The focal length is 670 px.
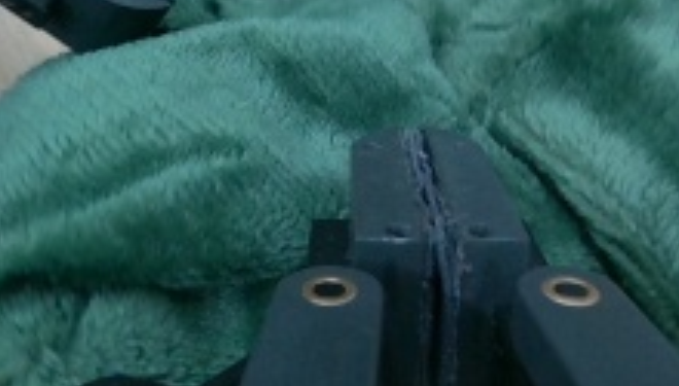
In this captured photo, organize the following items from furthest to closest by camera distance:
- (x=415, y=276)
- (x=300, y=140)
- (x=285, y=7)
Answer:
(x=285, y=7), (x=300, y=140), (x=415, y=276)

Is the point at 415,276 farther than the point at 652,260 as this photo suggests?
No

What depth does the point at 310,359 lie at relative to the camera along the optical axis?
5.9 centimetres

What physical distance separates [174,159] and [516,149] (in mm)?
48

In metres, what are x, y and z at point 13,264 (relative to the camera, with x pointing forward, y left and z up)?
(0.088, 0.042, -0.009)

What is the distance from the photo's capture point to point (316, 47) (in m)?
0.10

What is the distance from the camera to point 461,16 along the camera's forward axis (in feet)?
0.42

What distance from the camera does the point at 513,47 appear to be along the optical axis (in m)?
0.11

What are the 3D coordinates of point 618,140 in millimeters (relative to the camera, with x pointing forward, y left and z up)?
(110, -46, 9)

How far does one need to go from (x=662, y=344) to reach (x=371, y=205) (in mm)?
34

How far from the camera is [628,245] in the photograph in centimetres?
10.4

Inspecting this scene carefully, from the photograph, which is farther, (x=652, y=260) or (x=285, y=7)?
(x=285, y=7)

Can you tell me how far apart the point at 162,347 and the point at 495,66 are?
64 mm

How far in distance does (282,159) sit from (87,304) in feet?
0.10

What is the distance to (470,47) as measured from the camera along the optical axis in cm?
11.0

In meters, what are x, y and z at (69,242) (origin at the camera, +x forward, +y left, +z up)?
(0.088, 0.035, -0.006)

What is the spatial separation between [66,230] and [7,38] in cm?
18.7

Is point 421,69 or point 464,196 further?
point 421,69

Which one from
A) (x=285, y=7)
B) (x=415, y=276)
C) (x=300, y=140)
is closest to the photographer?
(x=415, y=276)

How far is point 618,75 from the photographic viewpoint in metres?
0.11

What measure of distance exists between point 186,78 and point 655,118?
0.250 feet

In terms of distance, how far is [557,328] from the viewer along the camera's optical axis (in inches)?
2.51

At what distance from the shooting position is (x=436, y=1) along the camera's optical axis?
132 mm
